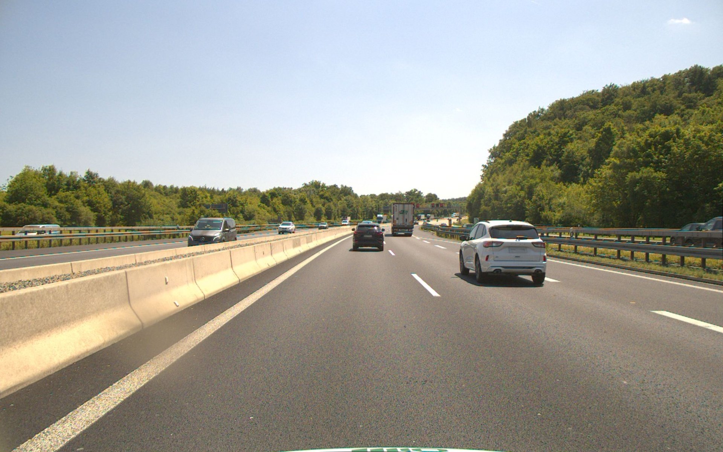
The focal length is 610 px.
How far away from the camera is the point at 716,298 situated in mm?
13314

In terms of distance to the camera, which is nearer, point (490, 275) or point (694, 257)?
point (490, 275)

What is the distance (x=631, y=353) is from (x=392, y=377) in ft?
10.6

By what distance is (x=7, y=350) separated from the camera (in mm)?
5528

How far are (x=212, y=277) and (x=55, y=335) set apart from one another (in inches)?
275

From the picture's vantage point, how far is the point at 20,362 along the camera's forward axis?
5.63 m

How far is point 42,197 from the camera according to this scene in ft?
260

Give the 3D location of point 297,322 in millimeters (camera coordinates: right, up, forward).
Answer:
(-1076, -1475, 9358)

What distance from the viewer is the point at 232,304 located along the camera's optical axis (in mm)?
11536

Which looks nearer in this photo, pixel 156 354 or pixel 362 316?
pixel 156 354

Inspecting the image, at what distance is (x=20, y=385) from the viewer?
5417mm

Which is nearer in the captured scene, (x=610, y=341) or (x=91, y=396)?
(x=91, y=396)

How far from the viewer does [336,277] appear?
1745cm

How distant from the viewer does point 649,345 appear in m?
7.93

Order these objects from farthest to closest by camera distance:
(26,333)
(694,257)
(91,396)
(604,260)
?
(604,260), (694,257), (26,333), (91,396)

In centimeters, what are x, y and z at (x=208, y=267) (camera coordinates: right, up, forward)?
(-345, -93, 1314)

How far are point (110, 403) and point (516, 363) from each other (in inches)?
168

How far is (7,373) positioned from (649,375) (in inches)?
244

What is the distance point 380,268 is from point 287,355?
1395 cm

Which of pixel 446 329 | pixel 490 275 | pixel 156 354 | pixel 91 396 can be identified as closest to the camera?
pixel 91 396

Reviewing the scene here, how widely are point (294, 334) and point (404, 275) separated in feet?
33.6

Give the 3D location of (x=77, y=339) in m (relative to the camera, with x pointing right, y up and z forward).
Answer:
(-3.24, -1.25, 6.81)

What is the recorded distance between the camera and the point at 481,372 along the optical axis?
6178mm
